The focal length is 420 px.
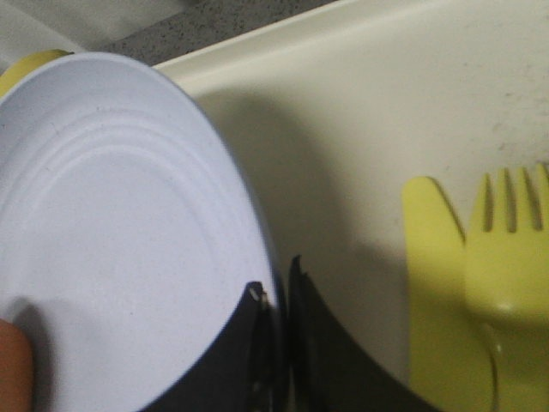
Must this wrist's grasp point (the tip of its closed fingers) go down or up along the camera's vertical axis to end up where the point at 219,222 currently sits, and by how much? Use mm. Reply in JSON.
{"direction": "up", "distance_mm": 23}

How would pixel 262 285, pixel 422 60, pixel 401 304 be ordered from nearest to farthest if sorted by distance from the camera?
1. pixel 262 285
2. pixel 401 304
3. pixel 422 60

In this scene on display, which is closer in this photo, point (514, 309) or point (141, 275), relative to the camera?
point (514, 309)

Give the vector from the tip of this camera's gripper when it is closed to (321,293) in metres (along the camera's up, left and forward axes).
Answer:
(-0.003, -0.015, 0.034)

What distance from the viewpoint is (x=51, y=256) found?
20.3 centimetres

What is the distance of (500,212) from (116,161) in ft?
0.49

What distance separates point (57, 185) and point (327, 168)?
131 mm

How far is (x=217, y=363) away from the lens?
2.96 inches

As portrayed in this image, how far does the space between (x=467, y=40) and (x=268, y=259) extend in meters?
0.11

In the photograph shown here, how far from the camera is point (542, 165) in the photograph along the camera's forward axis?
122mm

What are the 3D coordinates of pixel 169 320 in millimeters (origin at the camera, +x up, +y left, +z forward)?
(-47, 38, 159)

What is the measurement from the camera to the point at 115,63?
0.16 meters

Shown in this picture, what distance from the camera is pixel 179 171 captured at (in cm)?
16.3

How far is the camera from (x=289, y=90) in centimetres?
19.7

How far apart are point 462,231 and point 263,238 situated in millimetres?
62

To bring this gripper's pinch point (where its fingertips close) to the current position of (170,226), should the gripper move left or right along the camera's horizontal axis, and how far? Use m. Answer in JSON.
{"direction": "left", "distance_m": 0.043}

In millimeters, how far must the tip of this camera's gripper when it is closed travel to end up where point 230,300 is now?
30

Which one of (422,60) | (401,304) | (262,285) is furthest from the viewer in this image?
(422,60)

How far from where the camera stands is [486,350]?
112 mm

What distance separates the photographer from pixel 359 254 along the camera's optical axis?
14.8 centimetres

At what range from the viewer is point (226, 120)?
0.21 metres

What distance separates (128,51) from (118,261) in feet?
0.63

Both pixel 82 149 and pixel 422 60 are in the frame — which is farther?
pixel 82 149

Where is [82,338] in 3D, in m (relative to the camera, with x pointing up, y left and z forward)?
(-0.062, 0.082, 0.184)

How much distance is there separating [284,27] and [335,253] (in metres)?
0.12

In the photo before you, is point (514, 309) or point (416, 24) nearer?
point (514, 309)

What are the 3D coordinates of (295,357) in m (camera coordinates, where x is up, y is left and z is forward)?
(-0.029, -0.004, 0.076)
